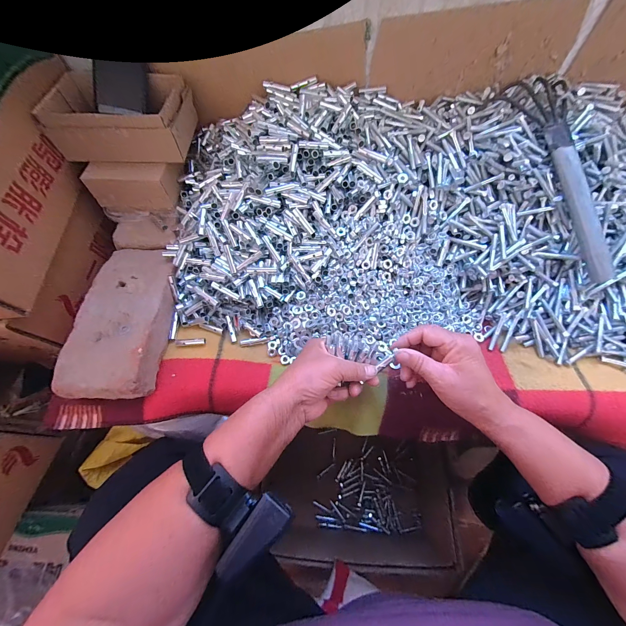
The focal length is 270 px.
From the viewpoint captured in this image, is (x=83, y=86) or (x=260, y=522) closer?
(x=260, y=522)

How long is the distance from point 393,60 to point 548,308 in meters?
0.44

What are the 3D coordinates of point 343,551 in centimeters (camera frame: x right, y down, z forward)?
(7.2, 55.8, 62.7)

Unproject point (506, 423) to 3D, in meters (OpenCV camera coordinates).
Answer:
(0.189, 0.108, 0.263)

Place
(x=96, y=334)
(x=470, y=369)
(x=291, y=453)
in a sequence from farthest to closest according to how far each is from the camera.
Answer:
(x=291, y=453), (x=96, y=334), (x=470, y=369)

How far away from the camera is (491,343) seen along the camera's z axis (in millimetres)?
384

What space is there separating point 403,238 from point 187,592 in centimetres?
44.9

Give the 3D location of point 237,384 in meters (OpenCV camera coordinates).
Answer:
(-0.109, 0.104, 0.387)

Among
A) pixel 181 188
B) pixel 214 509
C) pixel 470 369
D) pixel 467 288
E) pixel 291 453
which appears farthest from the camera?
pixel 291 453

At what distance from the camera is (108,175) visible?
408mm

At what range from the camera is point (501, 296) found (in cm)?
39.0

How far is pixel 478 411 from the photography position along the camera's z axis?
10.63 inches

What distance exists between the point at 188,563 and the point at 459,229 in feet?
1.58

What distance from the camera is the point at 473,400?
26.9cm

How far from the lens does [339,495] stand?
68.2 centimetres

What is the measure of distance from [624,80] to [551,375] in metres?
0.51

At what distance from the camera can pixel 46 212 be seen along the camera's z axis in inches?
14.95

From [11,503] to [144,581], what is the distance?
397mm

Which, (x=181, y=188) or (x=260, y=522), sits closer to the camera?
(x=260, y=522)

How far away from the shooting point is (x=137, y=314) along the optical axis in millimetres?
376

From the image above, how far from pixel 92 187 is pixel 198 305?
0.24 metres

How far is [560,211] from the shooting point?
37.2 centimetres

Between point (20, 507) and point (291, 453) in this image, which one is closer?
point (20, 507)
